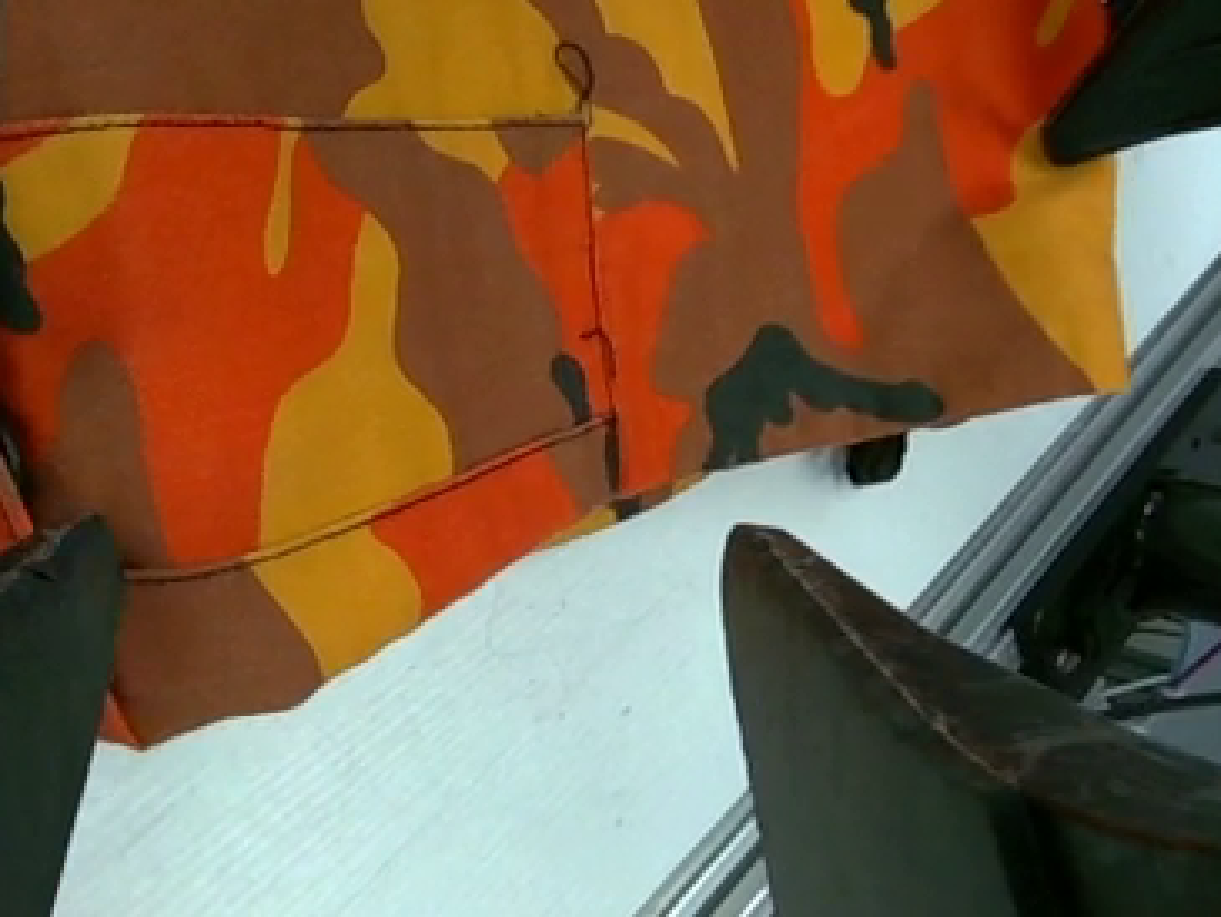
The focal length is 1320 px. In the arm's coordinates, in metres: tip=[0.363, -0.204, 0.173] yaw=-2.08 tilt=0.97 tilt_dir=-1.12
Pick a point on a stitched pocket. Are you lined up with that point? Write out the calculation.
Stitched pocket: pixel (289, 329)
Spot straight below the gripper: (124, 459)
Offset right in the picture ≈ 0.035 m
Offset up in the picture ≈ 0.018 m
Picture right, in the arm's axes = (cos(yaw), sin(yaw)) = (cos(-2.08), sin(-2.08)) = (-0.487, -0.873)
Picture up, in the arm's axes = (-sin(yaw), cos(yaw)) = (0.873, -0.487)
Move = offset right * picture right + offset up * picture up = 0.035 * (-0.487, -0.873) + 0.018 * (0.873, -0.487) = (-0.001, -0.039) m
Goal = tip + move = (0.363, -0.204) + (-0.001, -0.039) = (0.362, -0.243) m
Length of the move = sqrt((-0.001)^2 + (-0.039)^2) = 0.039 m
Lined up (within 0.02 m)? 0.039 >= 0.02, so no
